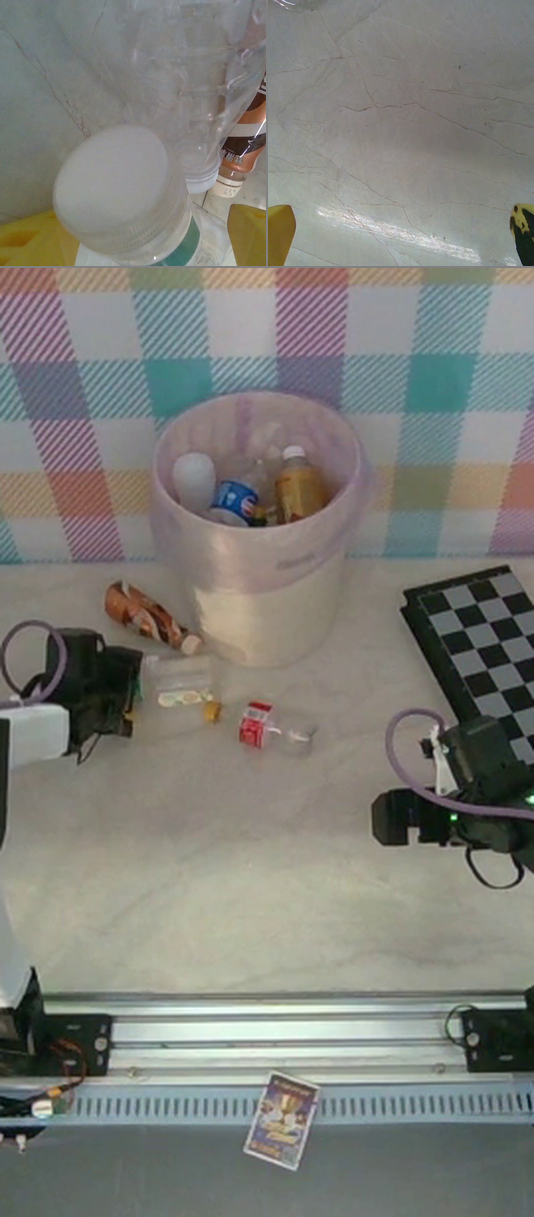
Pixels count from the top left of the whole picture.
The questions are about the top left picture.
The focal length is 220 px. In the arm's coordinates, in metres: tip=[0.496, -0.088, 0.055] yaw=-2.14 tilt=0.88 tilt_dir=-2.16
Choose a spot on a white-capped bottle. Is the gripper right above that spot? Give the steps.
White-capped bottle: pixel (117, 188)
Where the gripper would land: (154, 216)
Gap right in the picture ≈ -0.024 m
Gap up in the picture ≈ 0.036 m
Picture right, in the arm's axes = (cos(yaw), sin(yaw)) = (cos(-2.14), sin(-2.14)) = (-0.539, -0.842)
Picture up, in the arm's axes = (-sin(yaw), cos(yaw)) = (0.842, -0.539)
Move = gap right × picture right + gap up × picture up = -0.024 × (-0.539, -0.842) + 0.036 × (0.842, -0.539) = (0.043, 0.001) m
Goal = tip + move = (0.496, -0.088) + (0.043, 0.001) = (0.539, -0.087) m
Distance to move = √(0.043² + 0.001²) = 0.043 m
Lined up (within 0.02 m)? 0.043 ≥ 0.02, so no
